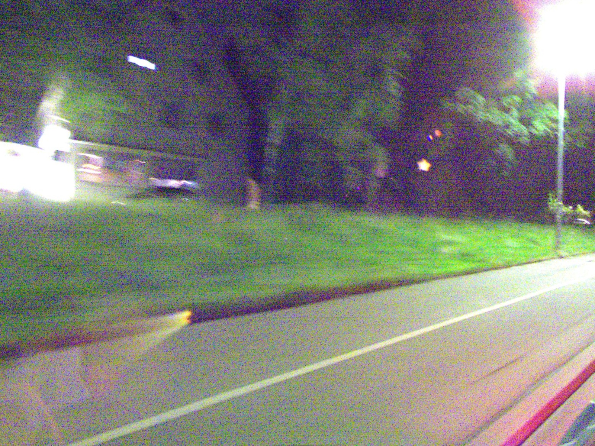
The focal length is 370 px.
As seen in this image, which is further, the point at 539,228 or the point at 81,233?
the point at 539,228

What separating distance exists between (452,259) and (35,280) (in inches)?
348

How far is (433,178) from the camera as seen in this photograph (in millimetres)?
17801

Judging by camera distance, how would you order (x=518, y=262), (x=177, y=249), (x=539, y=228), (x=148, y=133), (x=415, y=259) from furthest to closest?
(x=148, y=133)
(x=539, y=228)
(x=518, y=262)
(x=415, y=259)
(x=177, y=249)

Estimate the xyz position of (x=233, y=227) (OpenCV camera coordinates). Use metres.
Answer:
(-1.41, 0.10, 8.25)

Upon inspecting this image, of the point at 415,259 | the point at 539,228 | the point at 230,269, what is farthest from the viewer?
the point at 539,228

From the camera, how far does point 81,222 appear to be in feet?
22.2

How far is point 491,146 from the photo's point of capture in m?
19.1

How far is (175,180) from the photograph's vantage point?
67.7 feet

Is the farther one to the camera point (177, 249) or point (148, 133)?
point (148, 133)

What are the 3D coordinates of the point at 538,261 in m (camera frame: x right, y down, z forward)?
(7.87, 1.21, 11.88)

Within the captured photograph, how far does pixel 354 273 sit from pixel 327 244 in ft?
5.19

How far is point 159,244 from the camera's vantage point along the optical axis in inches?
256

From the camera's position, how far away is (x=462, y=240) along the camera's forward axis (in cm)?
1158

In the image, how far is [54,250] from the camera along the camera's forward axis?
5.52m

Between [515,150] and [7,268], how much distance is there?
24.3m

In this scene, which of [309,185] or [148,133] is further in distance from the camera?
[309,185]

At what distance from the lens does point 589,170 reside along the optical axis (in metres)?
26.3

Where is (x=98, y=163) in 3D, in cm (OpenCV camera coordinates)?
(-1117, -320, 2096)

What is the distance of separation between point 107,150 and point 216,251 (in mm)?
15003

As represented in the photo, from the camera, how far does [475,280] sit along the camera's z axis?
805cm

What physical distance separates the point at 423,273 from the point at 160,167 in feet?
54.1

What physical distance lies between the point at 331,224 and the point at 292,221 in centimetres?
156
